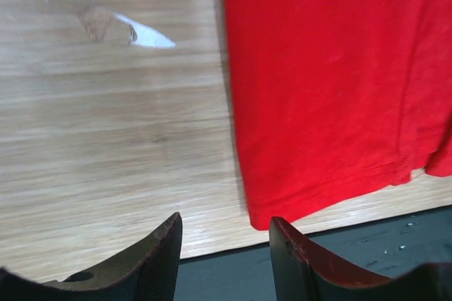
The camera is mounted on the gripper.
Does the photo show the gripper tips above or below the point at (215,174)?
below
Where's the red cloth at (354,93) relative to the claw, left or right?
right
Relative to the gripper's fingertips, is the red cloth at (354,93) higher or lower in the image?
higher
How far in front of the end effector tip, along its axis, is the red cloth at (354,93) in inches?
2.7
